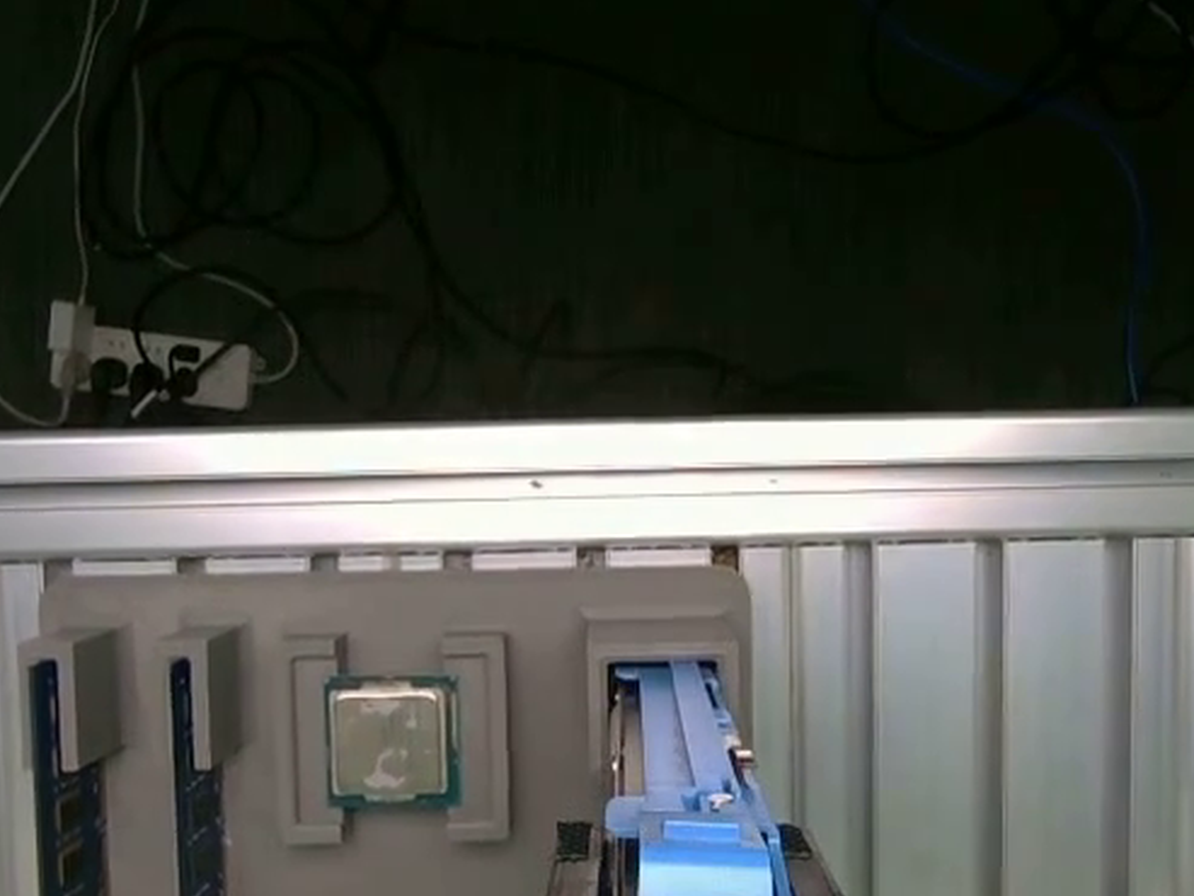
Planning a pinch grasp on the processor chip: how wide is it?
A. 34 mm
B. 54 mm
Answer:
A
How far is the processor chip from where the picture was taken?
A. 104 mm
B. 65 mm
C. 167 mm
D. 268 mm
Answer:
D
